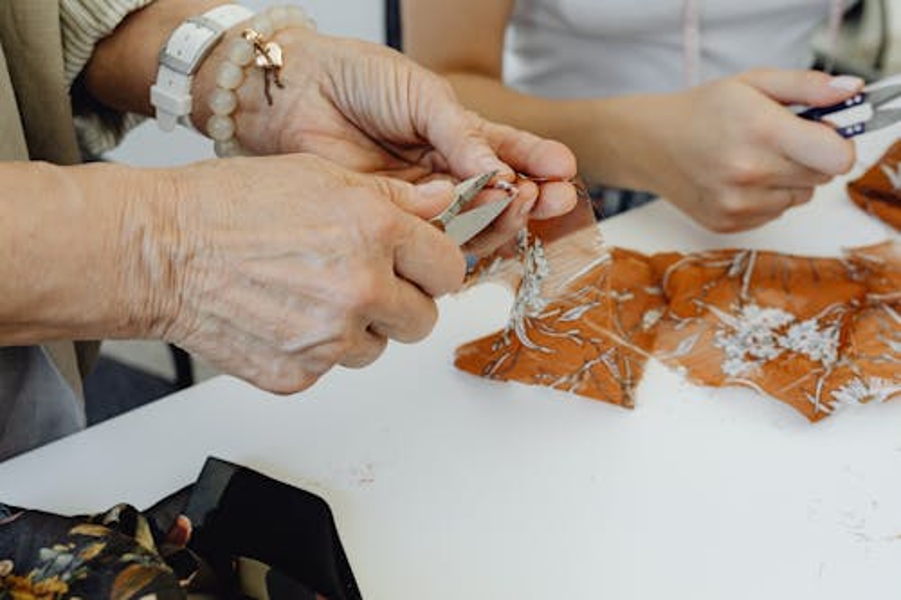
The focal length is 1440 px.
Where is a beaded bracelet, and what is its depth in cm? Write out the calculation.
Position in the image: (238, 65)
Opposite edges: (217, 155), (283, 6)
Span in the image = √((283 - 217)² + (155 - 6)²) = 163 px
Real span ≈ 7.2 cm
Distance = focal length · real span / span in the image = 1440 · 7.2 / 163 = 63.6 cm
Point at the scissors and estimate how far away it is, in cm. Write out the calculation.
Position in the image: (473, 217)
Opposite edges: (445, 233), (496, 173)
Span in the image = √((496 - 445)² + (233 - 173)²) = 79 px
Real span ≈ 3.1 cm
Distance = focal length · real span / span in the image = 1440 · 3.1 / 79 = 56.5 cm
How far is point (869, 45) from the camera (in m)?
0.89
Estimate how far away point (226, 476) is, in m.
0.55
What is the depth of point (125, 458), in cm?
58.2
